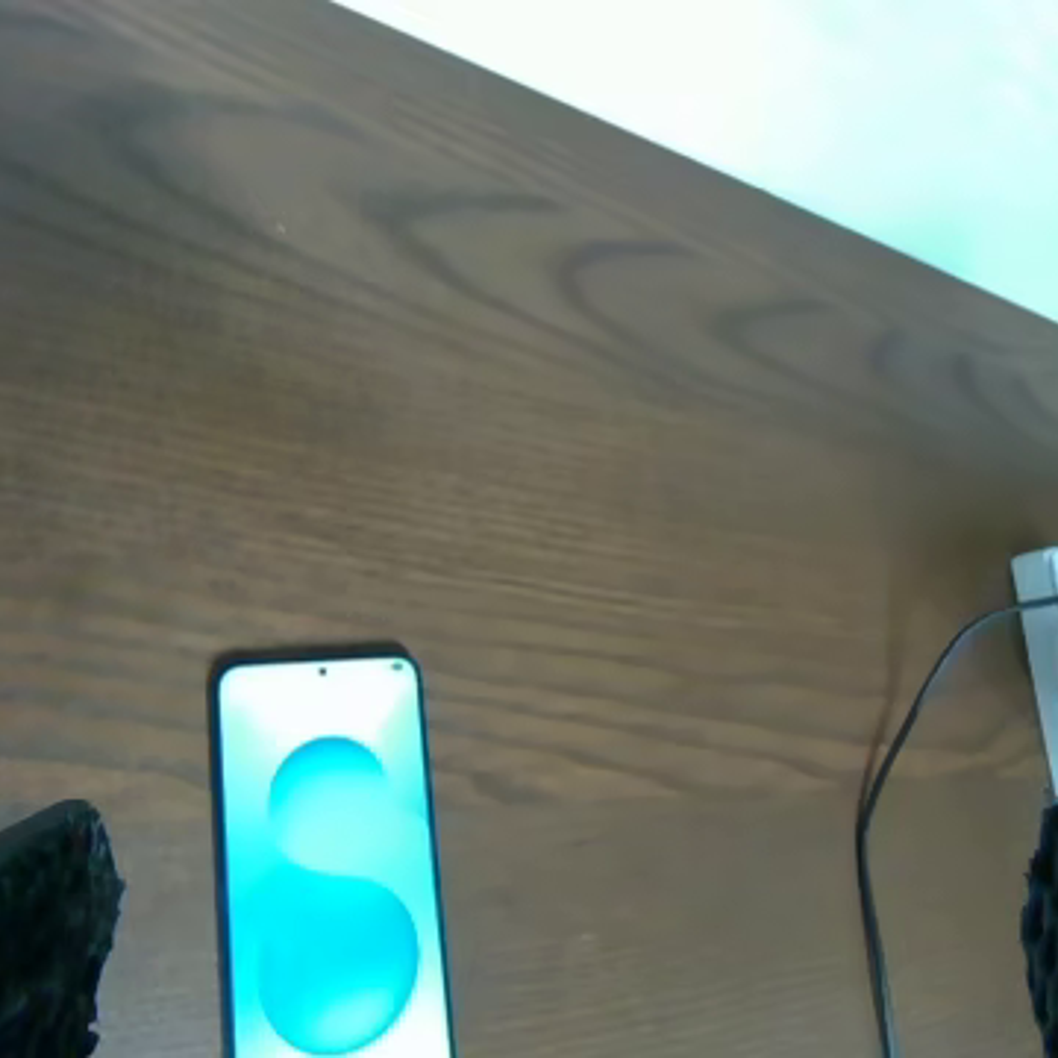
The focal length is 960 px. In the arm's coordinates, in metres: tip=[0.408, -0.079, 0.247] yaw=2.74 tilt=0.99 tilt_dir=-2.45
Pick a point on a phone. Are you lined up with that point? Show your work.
Phone: at (327, 880)
Going straight down, the gripper lands at: (98, 888)
Error right in the image ≈ 0.069 m
Error up in the image ≈ 0.004 m
Image right, in the arm's axes = (cos(yaw), sin(yaw)) = (cos(2.74), sin(2.74)) = (-0.920, 0.391)
Image up, in the arm's axes = (-sin(yaw), cos(yaw)) = (-0.391, -0.920)
Move = error right · image right + error up · image up = 0.069 · (-0.920, 0.391) + 0.004 · (-0.391, -0.920) = (-0.065, 0.023) m
New position = tip + move = (0.408, -0.079) + (-0.065, 0.023) = (0.343, -0.056) m
Length of the move = √((-0.065)² + 0.023²) = 0.069 m
Lined up (within 0.02 m)? 0.069 ≥ 0.02, so no
